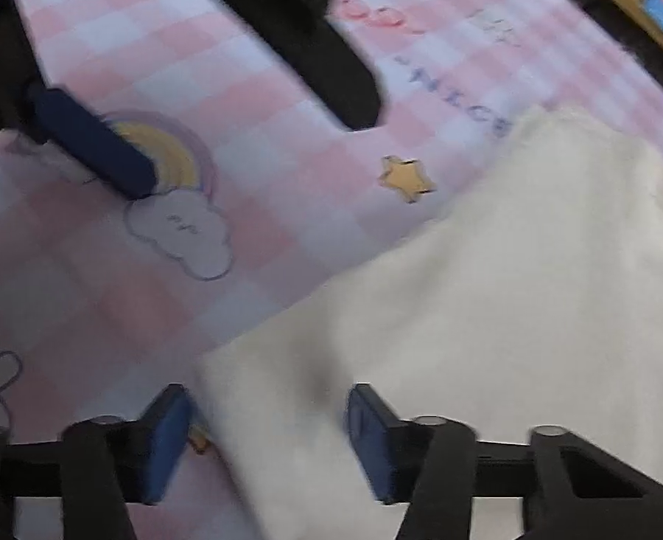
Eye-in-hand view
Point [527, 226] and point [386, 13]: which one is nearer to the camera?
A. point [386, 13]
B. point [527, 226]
B
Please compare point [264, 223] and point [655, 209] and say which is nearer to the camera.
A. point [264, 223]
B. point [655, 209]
A
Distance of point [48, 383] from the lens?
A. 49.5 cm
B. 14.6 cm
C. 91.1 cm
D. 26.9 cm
B
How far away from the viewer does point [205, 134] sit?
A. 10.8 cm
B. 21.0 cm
B
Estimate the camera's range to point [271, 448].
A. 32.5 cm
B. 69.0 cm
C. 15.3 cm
C
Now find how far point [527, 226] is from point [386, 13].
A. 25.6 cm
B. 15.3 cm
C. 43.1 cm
B
